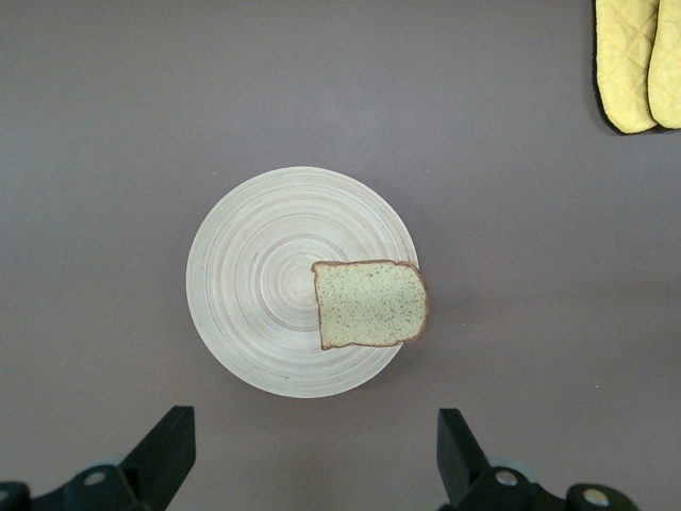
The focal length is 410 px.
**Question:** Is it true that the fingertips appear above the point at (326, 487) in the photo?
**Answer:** yes

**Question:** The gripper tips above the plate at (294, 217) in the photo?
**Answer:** no

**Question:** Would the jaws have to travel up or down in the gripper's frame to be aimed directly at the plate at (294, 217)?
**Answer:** up

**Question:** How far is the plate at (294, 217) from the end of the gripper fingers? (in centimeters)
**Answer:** 39.5

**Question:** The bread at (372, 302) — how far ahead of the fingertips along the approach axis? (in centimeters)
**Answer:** 35.6

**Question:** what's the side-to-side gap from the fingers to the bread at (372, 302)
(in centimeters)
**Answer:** right by 4.6

